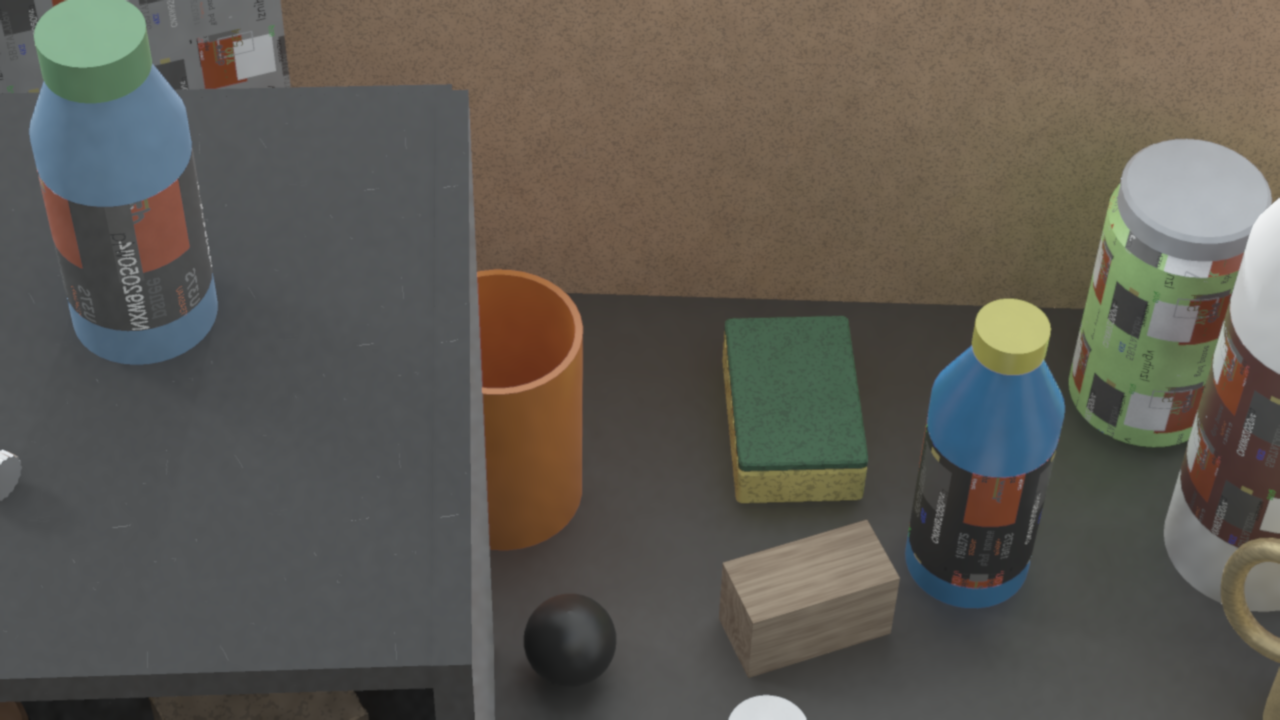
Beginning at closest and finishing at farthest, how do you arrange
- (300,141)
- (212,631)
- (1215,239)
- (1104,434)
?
1. (212,631)
2. (300,141)
3. (1215,239)
4. (1104,434)

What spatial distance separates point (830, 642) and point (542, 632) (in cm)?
12.8

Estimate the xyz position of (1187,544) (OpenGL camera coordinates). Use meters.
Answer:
(0.243, -0.082, -1.069)

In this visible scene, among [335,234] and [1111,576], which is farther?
[1111,576]

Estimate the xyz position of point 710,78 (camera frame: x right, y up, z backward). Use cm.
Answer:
(3.2, 12.7, -108.4)

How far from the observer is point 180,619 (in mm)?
663

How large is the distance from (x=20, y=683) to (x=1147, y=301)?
575 mm

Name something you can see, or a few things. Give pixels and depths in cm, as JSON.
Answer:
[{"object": "sponge", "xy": [793, 410], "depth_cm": 110.4}]

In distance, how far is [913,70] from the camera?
1078mm

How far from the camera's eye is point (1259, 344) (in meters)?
0.964

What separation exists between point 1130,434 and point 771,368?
0.170m

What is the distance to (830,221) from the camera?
3.773 feet

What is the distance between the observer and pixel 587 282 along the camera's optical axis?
118.6cm

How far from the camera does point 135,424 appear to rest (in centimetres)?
71.0

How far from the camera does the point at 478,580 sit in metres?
0.767

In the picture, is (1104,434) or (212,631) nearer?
(212,631)

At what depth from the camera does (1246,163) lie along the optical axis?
1058mm

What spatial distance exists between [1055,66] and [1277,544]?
0.237m
